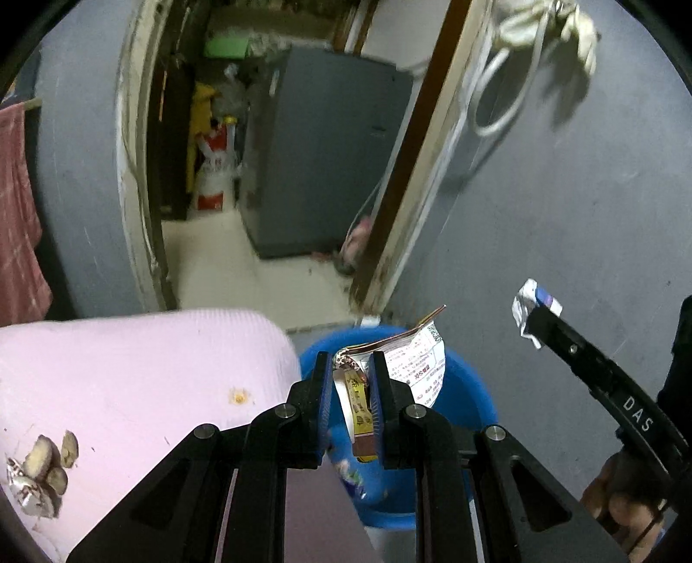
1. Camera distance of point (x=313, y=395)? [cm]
I'd say 8.9 centimeters.
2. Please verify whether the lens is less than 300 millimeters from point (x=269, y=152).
No
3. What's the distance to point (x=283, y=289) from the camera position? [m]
Depth: 0.984 meters.
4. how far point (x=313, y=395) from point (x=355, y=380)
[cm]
Roughly 3.2 centimeters.
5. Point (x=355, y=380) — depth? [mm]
About 117 millimeters.
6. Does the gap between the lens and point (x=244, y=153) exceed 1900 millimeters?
No
